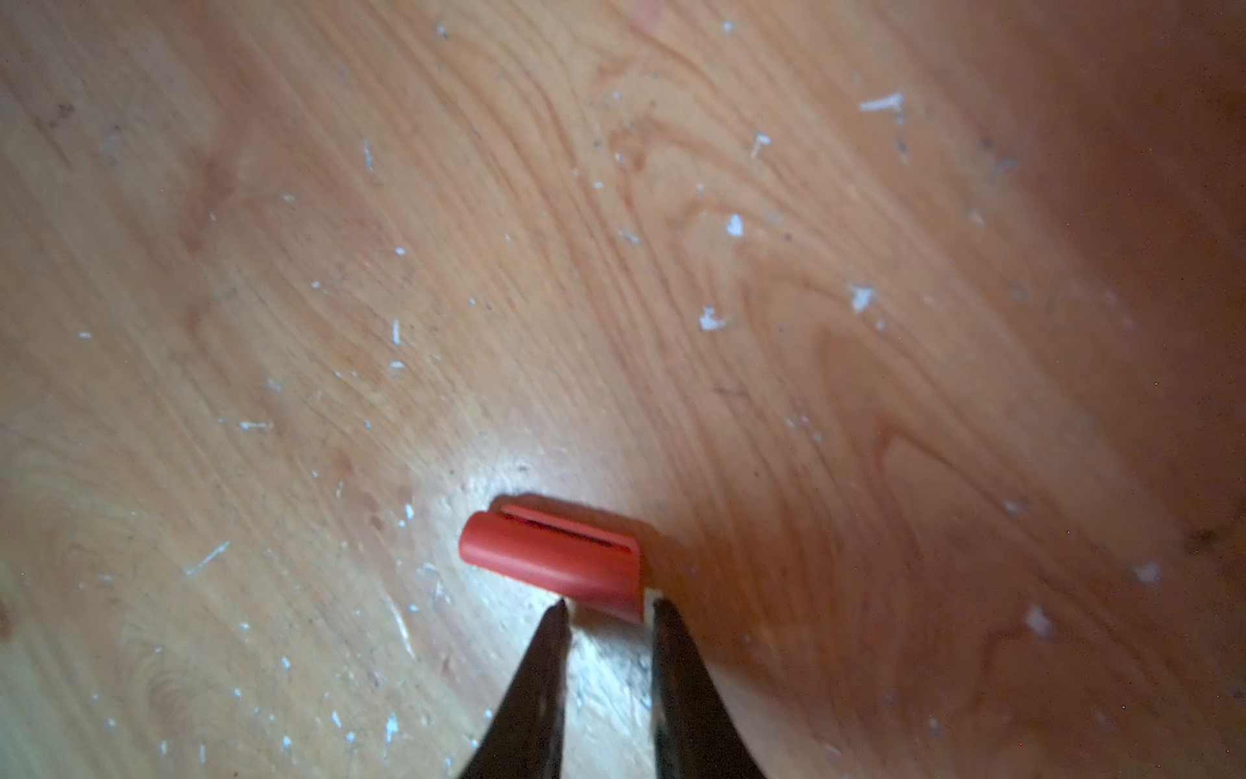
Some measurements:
the orange-red pen cap at pixel [552, 552] length estimate (centimetres): 4.2
